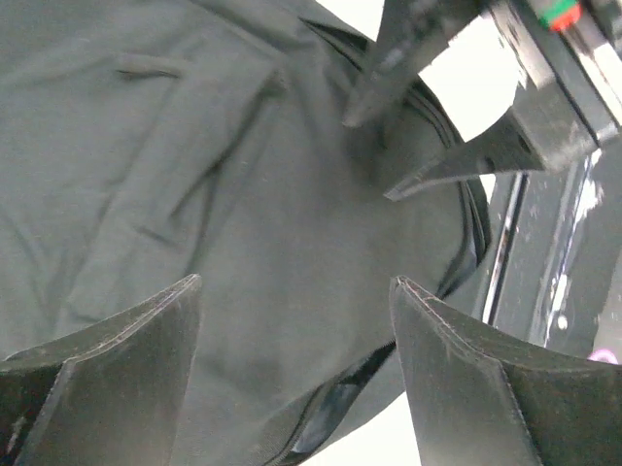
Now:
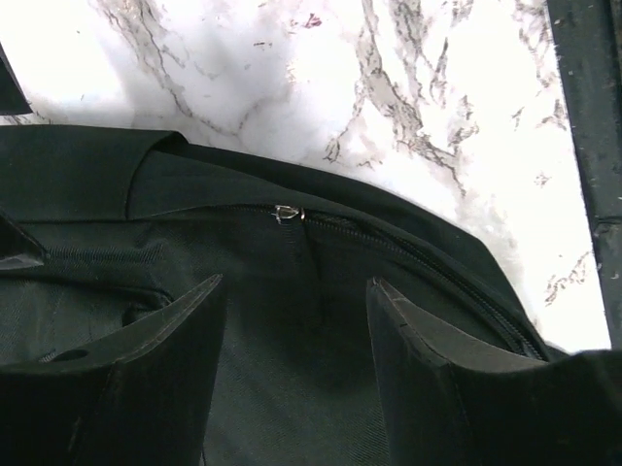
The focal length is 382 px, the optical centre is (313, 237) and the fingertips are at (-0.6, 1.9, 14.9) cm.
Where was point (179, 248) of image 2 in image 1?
[326, 53]
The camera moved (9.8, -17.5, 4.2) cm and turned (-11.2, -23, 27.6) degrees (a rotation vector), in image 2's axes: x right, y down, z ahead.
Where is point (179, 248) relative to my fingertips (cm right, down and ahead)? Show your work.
Match in image 1: (326, 53)
Lens distortion: small
Corrected for the turn = (326, 53) rotated by (11.2, 23, -27.6) degrees = (368, -82)
Shift in y = -82 - 248 = -330 px
Pixels from centre = -82 - 237 = -319 px
Depth = (focal length · move down - pixels from centre · move ahead) / shift = (382 · (-17.5) - (-319) · 4.2) / (-330) = (-6685 - (-1339.8)) / (-330) = -5345.2 / (-330) = 16.2 cm
Right of the camera = (x - centre x) · depth / focal length = (179 - 313) · 16.2 / 382 = -5.7 cm
Down from the camera = (y - centre y) · depth / focal length = (248 - 237) · 16.2 / 382 = 0.5 cm
Offset = (right, down, depth) - fingertips = (-5.7, 0.5, 16.2) - (-0.6, 1.9, 14.9) = (-5.1, -1.4, 1.3) cm
Would closing now pinch that exact spot? no
